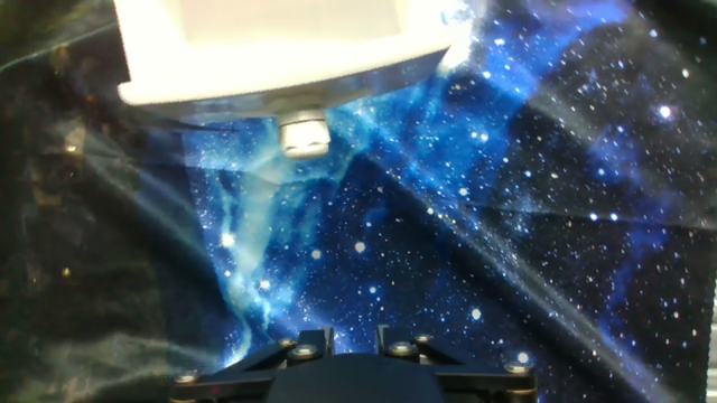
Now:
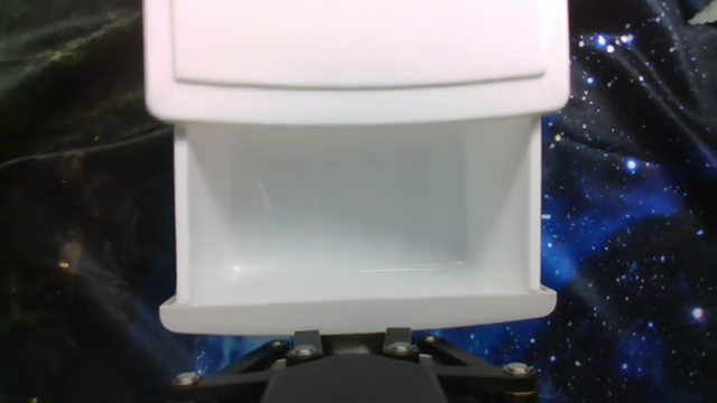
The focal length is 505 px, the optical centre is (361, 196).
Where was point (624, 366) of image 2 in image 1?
[600, 172]
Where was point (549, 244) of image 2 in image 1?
[506, 66]
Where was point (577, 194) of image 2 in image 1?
[526, 15]
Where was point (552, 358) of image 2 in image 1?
[528, 174]
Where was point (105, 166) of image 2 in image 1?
[92, 56]
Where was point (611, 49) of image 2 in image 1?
out of view
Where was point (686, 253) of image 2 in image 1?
[643, 55]
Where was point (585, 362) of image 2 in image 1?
[561, 173]
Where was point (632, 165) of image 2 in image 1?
out of view
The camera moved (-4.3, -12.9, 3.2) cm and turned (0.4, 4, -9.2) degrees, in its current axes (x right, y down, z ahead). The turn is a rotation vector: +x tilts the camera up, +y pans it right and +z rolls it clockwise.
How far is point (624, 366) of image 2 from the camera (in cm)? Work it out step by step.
In image 1: (600, 172)
Lens distortion: small
With the camera's turn undone = (600, 172) rotated by (-0.4, -4, 9.2) degrees = (559, 211)
Parallax in y = 211 − 366 = -155 px
Pixels from centre = 211 − 196 = 15 px
Depth = (focal length × move down − pixels from centre × move ahead) ÷ parallax = (505 × (-12.9) − 15 × 3.2) ÷ (-155) = (-6514.5 − 48) ÷ (-155) = -6562.5 ÷ (-155) = 42.3 cm
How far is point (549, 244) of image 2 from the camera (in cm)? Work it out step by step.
In image 1: (506, 66)
Lens distortion: small
With the camera's turn undone = (506, 66) rotated by (-0.4, -4, 9.2) degrees = (487, 94)
Parallax in y = 94 − 244 = -150 px
Pixels from centre = 94 − 196 = -102 px
Depth = (focal length × move down − pixels from centre × move ahead) ÷ parallax = (505 × (-12.9) − (-102) × 3.2) ÷ (-150) = (-6514.5 − (-326.4)) ÷ (-150) = -6188.1 ÷ (-150) = 41.3 cm
